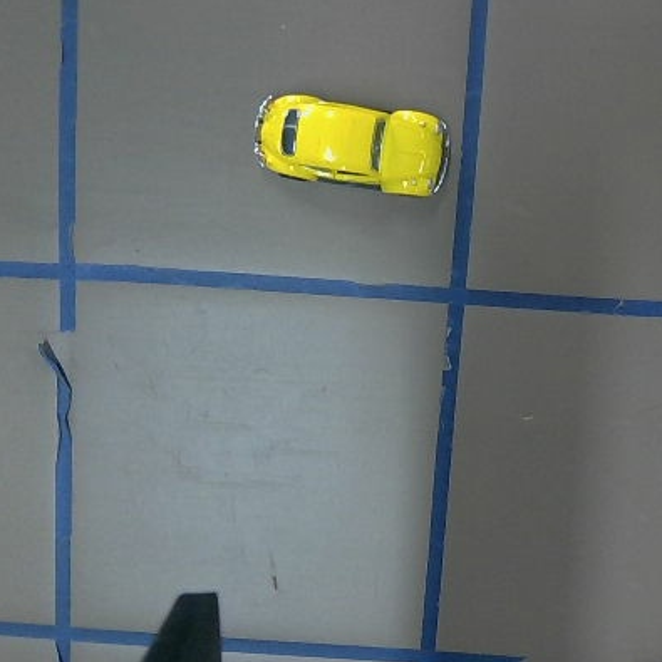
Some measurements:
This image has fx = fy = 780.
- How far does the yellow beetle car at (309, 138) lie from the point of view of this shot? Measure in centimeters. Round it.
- 45 cm
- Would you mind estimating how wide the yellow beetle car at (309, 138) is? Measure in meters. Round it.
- 0.04 m
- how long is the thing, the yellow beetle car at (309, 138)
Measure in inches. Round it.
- 5 in
